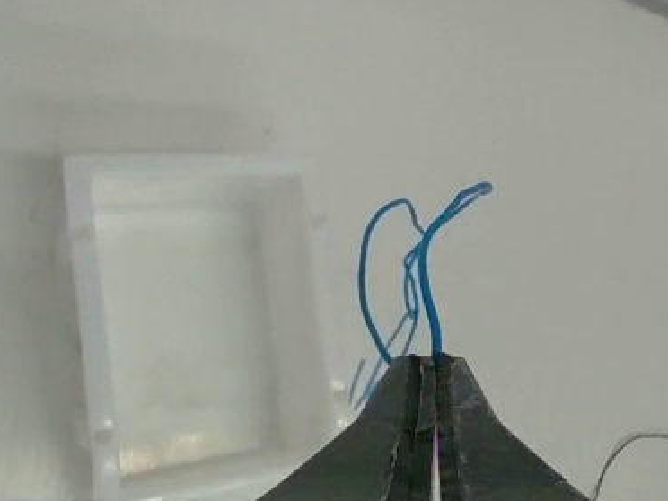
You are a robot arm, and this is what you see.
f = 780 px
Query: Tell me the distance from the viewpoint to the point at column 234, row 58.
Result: Around 49.5 centimetres.
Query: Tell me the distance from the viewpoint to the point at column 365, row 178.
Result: Around 51.5 centimetres.
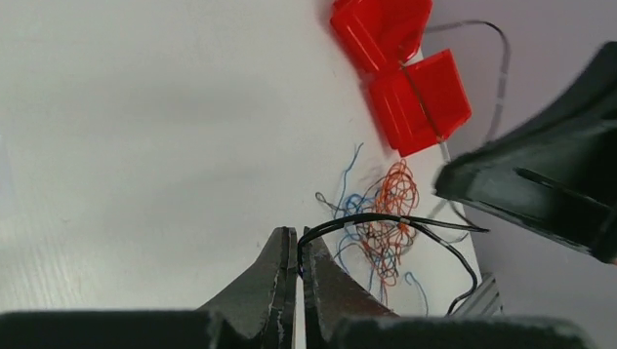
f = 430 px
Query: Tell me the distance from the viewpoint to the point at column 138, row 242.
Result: Around 34.7 centimetres.
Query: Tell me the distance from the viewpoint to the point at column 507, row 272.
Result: Around 83.5 centimetres.
